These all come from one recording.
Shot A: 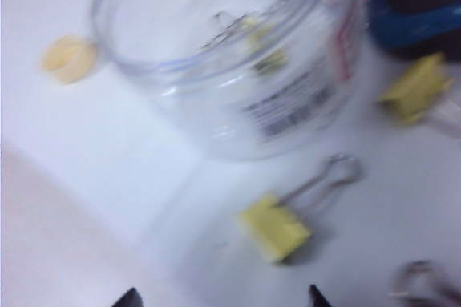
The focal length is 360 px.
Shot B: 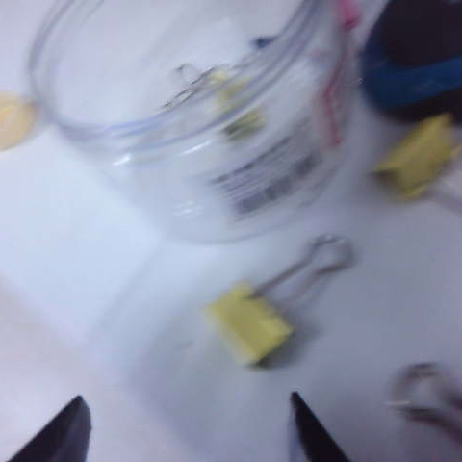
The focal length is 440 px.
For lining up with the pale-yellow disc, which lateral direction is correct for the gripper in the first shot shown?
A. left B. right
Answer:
A.
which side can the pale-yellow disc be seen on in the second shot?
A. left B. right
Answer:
A.
